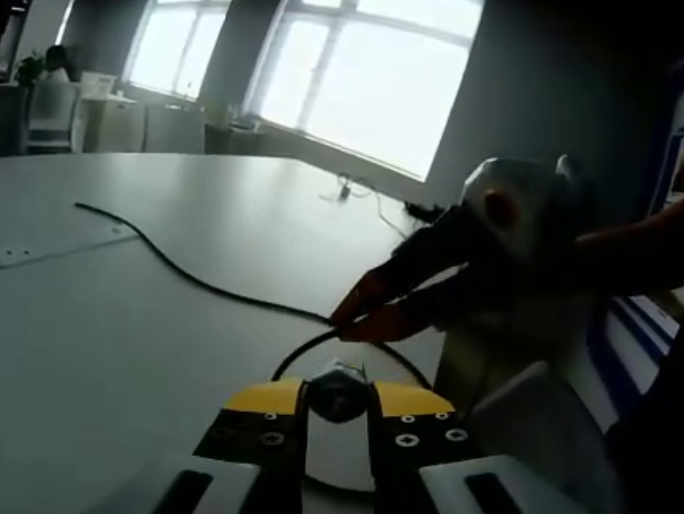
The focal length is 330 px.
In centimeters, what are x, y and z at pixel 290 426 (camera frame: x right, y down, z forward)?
(-1.4, 4.6, 8.2)

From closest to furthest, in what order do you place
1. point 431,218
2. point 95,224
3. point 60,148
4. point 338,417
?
point 338,417, point 95,224, point 431,218, point 60,148

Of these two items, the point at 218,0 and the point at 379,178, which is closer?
the point at 379,178

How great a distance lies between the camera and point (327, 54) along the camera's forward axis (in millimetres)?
2441

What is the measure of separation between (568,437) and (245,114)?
3212mm

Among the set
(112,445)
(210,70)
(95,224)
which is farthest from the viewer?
(210,70)

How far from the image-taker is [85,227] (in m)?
0.492

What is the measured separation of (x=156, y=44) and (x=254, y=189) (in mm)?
3927

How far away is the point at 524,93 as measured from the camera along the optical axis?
183.9cm

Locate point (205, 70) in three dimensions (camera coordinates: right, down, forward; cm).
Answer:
(-144.5, -194.9, 291.4)

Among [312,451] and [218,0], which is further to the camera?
[218,0]

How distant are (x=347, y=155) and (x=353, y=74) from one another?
68.0 centimetres

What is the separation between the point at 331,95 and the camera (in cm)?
250.0

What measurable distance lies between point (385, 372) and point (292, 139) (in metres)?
2.504

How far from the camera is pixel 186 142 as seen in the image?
1723 mm

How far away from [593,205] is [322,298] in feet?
1.603

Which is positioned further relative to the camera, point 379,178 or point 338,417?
point 379,178

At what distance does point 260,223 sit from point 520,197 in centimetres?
74.4

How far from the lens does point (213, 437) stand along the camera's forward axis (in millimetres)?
72

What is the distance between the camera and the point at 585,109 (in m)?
1.669

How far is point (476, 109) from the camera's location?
2008 millimetres

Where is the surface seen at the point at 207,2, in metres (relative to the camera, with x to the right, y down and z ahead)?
(-1.595, -2.962, 2.845)

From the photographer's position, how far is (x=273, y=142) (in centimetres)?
271.7
